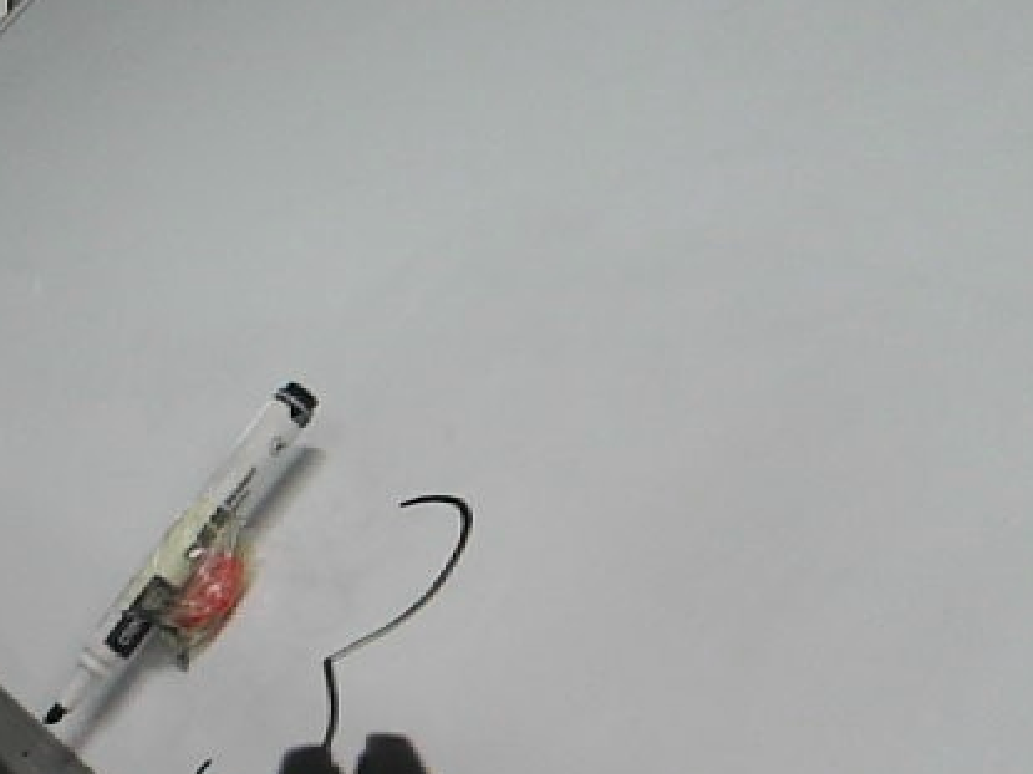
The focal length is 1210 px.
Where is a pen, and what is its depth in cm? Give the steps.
Location: (250, 471)
Endpoints: (54, 723), (309, 391)
Span in the image = √((309 - 54)² + (723 - 391)²) = 419 px
Real span ≈ 13.8 cm
Depth = focal length · real span / span in the image = 1210 · 13.8 / 419 = 39.9 cm
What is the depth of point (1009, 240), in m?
0.33
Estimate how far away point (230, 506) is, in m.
0.41
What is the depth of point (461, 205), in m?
0.47
